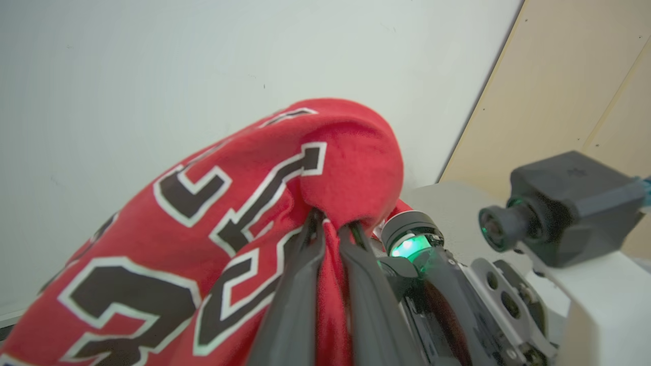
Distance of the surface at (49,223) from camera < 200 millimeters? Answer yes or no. No.
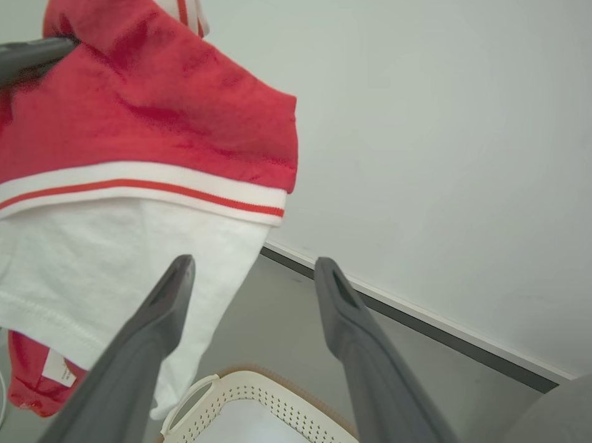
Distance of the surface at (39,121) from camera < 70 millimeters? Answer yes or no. No.
